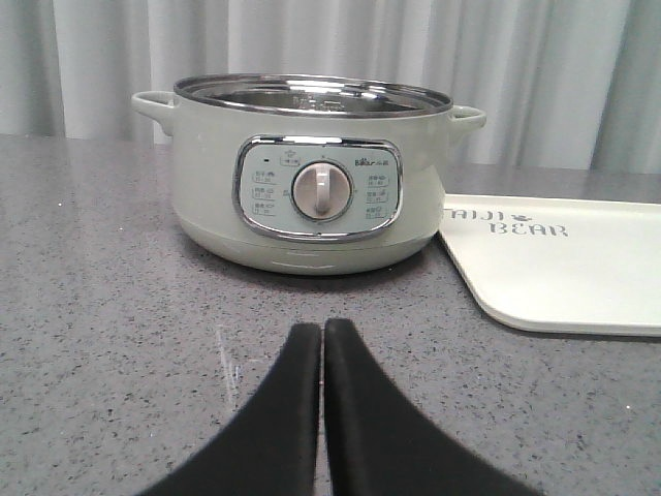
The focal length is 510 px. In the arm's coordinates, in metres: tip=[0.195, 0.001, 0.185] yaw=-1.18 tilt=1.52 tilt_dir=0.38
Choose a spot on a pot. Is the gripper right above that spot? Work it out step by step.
Pot: at (315, 172)
Spot straight below the gripper: below the picture
Offset right in the picture ≈ 0.004 m
Offset up in the picture ≈ 0.223 m
Picture right, in the arm's axes = (cos(yaw), sin(yaw)) = (cos(-1.18), sin(-1.18)) = (0.381, -0.925)
Picture up, in the arm's axes = (-sin(yaw), cos(yaw)) = (0.925, 0.381)
Move = offset right × picture right + offset up × picture up = 0.004 × (0.381, -0.925) + 0.223 × (0.925, 0.381) = (0.208, 0.081) m
New position = tip + move = (0.195, 0.001) + (0.208, 0.081) = (0.403, 0.082) m
Length of the move = √(0.208² + 0.081²) = 0.223 m
Lined up (within 0.02 m)? 0.223 ≥ 0.02, so no
